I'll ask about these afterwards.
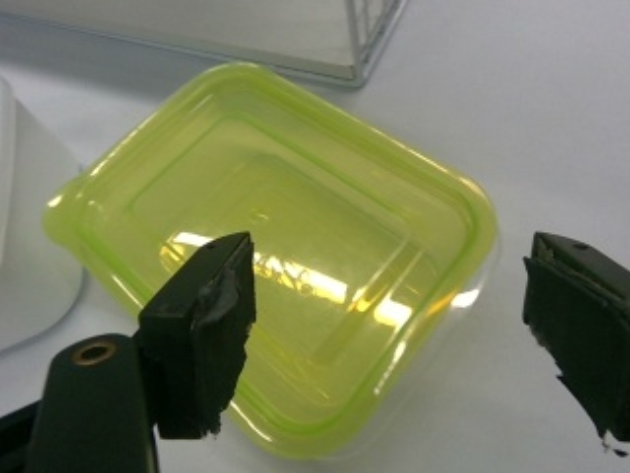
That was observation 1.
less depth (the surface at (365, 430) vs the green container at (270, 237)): the surface at (365, 430)
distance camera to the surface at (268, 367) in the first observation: 18.5 centimeters
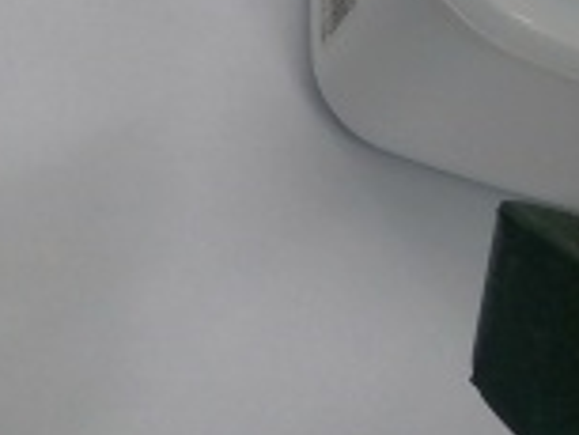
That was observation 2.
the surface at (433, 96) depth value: 20.2 centimeters
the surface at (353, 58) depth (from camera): 20.8 centimeters
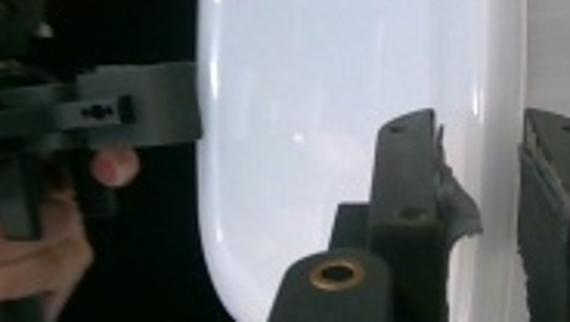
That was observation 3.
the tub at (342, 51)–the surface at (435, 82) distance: 4.0 centimeters
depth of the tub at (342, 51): 14.8 centimeters
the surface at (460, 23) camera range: 10.2 centimeters
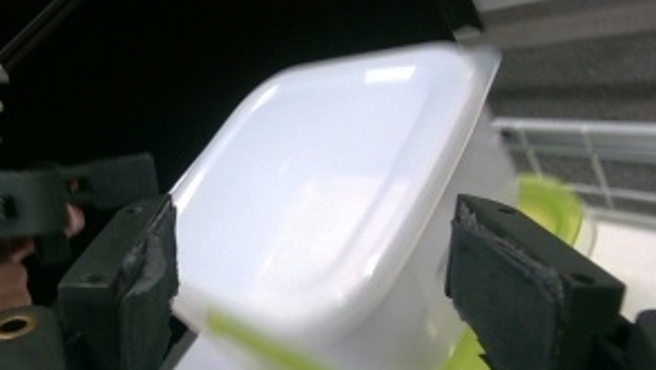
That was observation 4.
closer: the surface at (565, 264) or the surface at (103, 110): the surface at (565, 264)
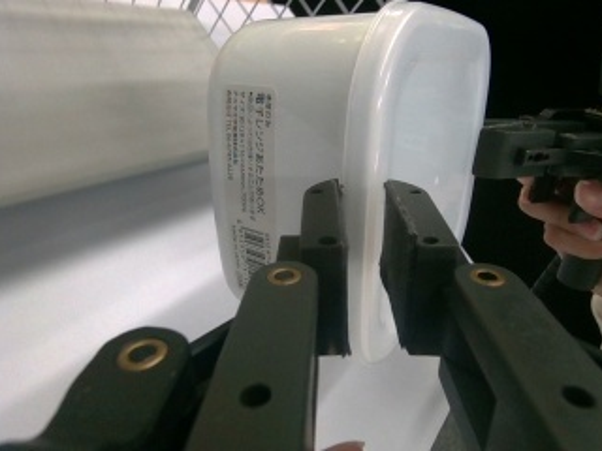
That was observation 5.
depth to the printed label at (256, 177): 16.1 centimeters
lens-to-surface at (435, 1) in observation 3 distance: 10.9 centimeters
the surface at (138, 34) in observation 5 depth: 35.1 centimeters
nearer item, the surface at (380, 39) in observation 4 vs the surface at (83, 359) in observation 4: the surface at (83, 359) in observation 4
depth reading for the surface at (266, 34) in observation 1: 26.2 centimeters
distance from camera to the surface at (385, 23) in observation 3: 12.8 centimeters
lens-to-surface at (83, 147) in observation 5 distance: 27.4 centimeters
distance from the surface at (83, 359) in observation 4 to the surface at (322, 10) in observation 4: 142.5 centimeters
